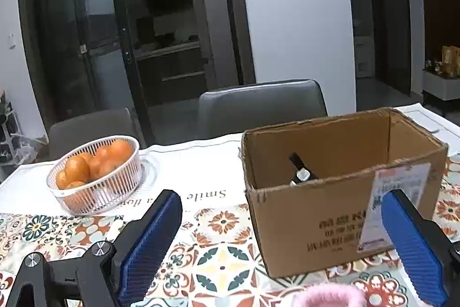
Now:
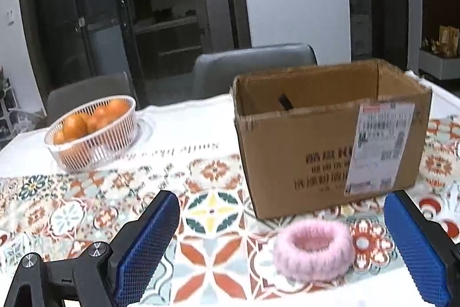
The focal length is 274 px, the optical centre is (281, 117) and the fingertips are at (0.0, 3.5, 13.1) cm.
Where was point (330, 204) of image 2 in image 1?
[342, 262]
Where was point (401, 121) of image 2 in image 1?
[416, 181]
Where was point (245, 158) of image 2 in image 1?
[256, 223]
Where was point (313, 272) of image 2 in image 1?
out of view
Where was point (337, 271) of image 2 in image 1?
out of view
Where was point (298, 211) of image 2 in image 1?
[310, 270]
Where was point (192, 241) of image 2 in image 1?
[204, 299]
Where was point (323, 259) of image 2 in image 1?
out of view
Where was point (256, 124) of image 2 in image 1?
[268, 195]
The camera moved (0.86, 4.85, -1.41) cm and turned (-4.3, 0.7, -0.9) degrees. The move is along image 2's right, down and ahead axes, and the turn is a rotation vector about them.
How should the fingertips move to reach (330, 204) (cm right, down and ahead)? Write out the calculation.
Match in image 1: (342, 262)
Lens distortion: too large to triangulate
Estimated depth: about 33.9 cm
Right of the camera: about 6.3 cm
Down from the camera: about 11.3 cm
From the fingertips = (right, down, depth) - fingertips = (6.3, 11.3, 33.9) - (0.0, 3.5, 13.1) = (6.3, 7.8, 20.8) cm
Between the fingers? no
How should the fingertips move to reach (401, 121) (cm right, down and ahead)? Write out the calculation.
Match in image 1: (416, 181)
Lens distortion: too large to triangulate
Estimated depth: about 29.7 cm
Right of the camera: about 13.9 cm
Down from the camera: about 0.4 cm
From the fingertips = (right, down, depth) - fingertips = (13.9, 0.4, 29.7) - (0.0, 3.5, 13.1) = (13.9, -3.1, 16.6) cm
Between the fingers? no
